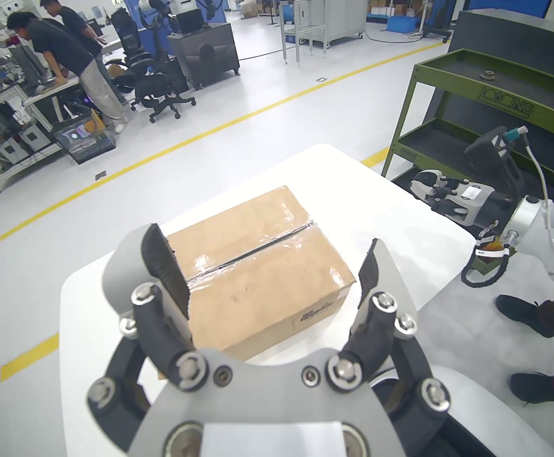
the box near [263, 276] depth estimate: 32.6 centimeters.
camera-nearest of the surface at [481, 352] and the surface at [209, 4]: The surface at [481, 352].
closer: the surface at [423, 82] or the surface at [342, 32]: The surface at [423, 82].
Euclidean the surface at [209, 4]–the box near [263, 276]: 380.9 centimeters.
the surface at [348, 278] camera range: 30.2 centimeters.
the surface at [480, 195] depth estimate: 29.5 centimeters.
